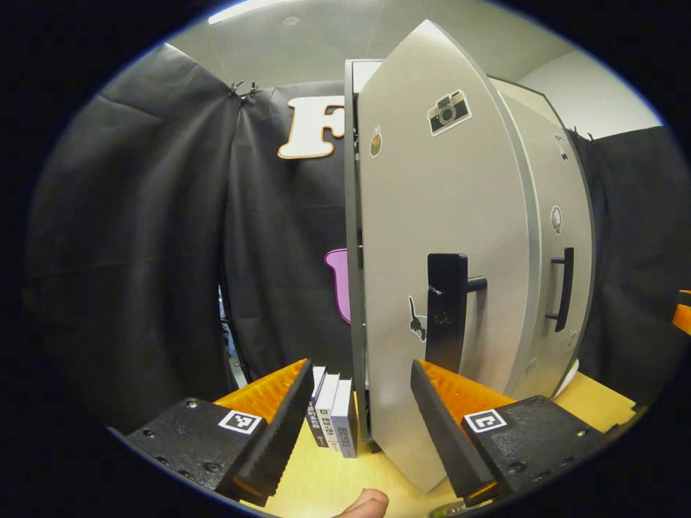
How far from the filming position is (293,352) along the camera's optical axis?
0.731 meters

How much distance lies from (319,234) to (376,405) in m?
0.549

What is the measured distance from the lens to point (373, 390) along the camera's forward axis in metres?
0.328

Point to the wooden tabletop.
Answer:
(335, 478)

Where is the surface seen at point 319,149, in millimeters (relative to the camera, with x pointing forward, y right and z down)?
(648, -89, -392)

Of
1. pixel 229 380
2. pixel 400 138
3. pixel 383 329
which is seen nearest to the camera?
pixel 400 138

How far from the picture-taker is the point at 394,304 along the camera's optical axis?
0.262m

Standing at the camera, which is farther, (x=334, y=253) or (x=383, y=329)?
(x=334, y=253)

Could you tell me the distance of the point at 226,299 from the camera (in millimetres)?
654

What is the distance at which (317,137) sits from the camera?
0.645 meters

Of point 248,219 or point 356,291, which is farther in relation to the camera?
point 248,219

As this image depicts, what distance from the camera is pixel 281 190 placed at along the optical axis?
68.8 cm

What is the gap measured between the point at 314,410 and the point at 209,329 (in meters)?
0.370

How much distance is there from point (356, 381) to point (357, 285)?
200 mm

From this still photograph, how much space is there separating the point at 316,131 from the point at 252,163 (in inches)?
9.65

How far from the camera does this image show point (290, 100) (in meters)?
0.645

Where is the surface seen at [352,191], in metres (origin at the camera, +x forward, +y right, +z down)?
(0.326, 0.009, -0.114)

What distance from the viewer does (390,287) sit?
268 mm
